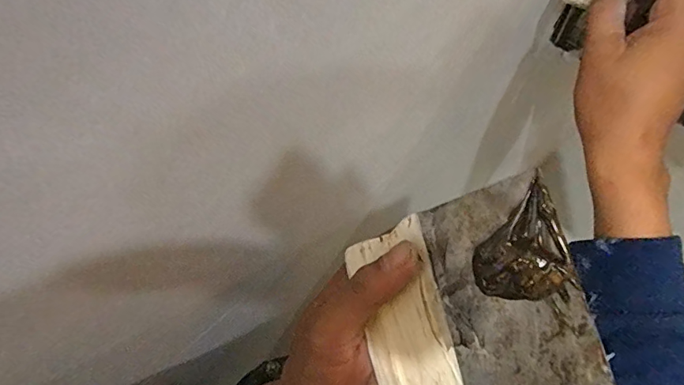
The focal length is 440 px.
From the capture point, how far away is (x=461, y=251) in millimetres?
191

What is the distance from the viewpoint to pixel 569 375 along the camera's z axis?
0.16 meters

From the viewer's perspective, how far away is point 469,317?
7.44 inches

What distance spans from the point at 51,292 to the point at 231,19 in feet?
0.46

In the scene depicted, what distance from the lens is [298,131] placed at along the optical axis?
24.4cm

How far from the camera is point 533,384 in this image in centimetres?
17.2

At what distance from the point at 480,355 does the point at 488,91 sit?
0.947ft

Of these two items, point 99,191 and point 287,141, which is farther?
point 287,141

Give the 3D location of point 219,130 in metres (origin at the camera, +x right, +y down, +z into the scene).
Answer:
(-0.054, -0.027, 0.200)

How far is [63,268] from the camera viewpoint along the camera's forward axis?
0.19m

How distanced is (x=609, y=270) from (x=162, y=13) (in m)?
0.29

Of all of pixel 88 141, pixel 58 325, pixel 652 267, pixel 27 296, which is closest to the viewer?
pixel 88 141

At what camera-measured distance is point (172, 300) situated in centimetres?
27.4

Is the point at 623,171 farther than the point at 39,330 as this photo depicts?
Yes

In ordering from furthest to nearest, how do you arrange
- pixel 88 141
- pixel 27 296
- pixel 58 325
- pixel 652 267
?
pixel 652 267 → pixel 58 325 → pixel 27 296 → pixel 88 141

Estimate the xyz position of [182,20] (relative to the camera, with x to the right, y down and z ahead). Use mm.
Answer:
(-52, -56, 149)

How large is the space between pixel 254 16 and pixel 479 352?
16.4 cm

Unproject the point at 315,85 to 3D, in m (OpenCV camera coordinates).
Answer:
(-0.013, -0.054, 0.227)

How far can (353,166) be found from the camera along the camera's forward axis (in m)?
0.32

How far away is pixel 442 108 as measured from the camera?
36.5 cm

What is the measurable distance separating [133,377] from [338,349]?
18.1cm

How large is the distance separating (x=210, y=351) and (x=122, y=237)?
20.5cm
